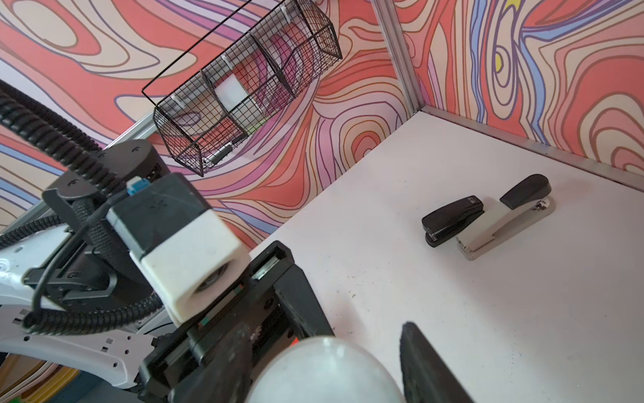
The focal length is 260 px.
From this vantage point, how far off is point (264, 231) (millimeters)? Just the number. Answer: 807
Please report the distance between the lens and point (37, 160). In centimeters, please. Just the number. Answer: 54.8
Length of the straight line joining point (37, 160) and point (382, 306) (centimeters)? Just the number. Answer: 72.6
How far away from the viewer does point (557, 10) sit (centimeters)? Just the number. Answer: 34.4
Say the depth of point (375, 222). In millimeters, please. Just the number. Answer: 567
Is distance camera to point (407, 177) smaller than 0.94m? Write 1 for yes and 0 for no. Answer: 1
